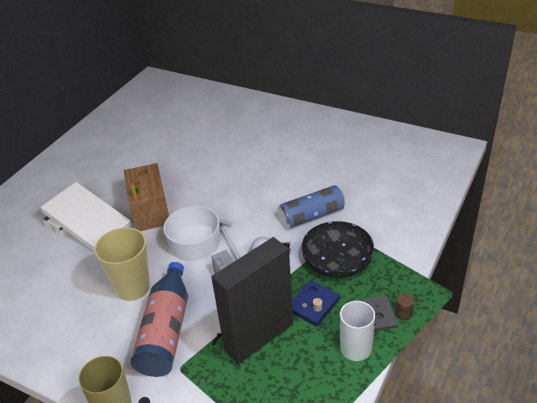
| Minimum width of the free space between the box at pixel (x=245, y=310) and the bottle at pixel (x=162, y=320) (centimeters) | 7.5 |
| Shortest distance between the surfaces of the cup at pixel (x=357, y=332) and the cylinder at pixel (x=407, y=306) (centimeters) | 7.1 |
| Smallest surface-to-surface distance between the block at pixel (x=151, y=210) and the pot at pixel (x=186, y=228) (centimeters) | 2.5 |
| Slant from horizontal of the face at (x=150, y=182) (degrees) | 0 |
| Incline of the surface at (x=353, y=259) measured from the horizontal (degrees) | 0 |
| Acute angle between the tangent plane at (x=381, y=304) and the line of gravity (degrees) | 89 |
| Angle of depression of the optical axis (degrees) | 41 |
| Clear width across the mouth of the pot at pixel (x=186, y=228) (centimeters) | 10.6 |
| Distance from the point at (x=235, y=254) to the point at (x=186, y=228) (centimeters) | 13.7 |
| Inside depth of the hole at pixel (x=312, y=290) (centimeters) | 0.5 |
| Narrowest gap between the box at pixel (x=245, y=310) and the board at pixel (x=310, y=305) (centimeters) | 1.1 |
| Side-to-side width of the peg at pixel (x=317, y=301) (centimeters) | 1.7 |
